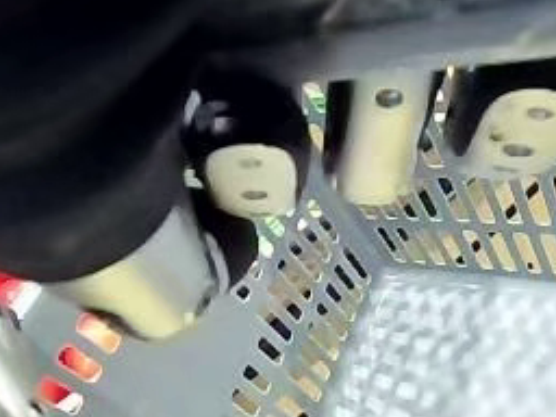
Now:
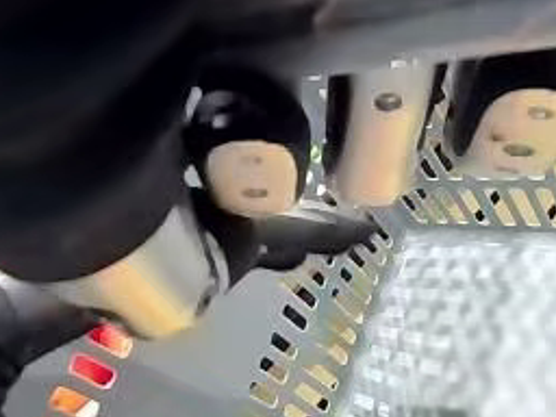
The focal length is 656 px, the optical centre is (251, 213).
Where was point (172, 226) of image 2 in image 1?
on the gripper
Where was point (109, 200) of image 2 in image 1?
on the gripper
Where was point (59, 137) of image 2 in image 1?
on the gripper
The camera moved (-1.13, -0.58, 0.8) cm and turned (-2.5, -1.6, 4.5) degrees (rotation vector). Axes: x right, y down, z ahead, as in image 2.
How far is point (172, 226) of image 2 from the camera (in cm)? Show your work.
In image 1: it moves with the camera, so can't triangulate
Depth ~ 9.1 cm
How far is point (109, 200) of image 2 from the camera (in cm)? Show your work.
In image 1: it moves with the camera, so can't triangulate
Depth ~ 7.7 cm
